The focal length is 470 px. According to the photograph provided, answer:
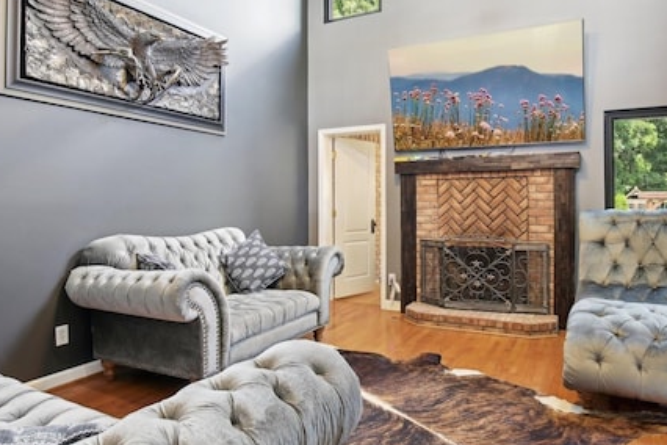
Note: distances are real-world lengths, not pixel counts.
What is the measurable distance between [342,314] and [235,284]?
153 cm

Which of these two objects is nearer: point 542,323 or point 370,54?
point 542,323

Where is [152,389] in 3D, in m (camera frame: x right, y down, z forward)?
(-1.11, 1.02, 3.06)

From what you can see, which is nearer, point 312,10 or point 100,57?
point 100,57

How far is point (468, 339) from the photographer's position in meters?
3.95

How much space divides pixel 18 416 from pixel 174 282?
3.45ft

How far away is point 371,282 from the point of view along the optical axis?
6064 mm

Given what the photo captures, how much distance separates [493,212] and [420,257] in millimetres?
855

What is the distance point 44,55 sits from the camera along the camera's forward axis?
284 cm

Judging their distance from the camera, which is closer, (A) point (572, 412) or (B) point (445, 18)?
(A) point (572, 412)

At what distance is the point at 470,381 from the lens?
3003mm

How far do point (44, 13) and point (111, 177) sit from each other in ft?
3.59

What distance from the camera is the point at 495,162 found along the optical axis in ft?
14.2

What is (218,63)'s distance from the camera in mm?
4021

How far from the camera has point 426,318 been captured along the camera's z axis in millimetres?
4422

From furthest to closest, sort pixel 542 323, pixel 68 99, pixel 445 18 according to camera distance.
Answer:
pixel 445 18 > pixel 542 323 > pixel 68 99

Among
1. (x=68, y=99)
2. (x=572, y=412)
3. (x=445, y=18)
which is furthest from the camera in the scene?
(x=445, y=18)

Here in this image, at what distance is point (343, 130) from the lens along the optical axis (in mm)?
5285

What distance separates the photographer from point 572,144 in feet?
13.8

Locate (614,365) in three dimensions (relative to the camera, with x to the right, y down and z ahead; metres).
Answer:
(1.41, 0.71, 2.35)

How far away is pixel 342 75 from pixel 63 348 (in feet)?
12.4

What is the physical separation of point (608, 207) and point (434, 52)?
2218mm

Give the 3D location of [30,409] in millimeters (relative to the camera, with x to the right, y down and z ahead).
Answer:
(-979, 600, 1625)
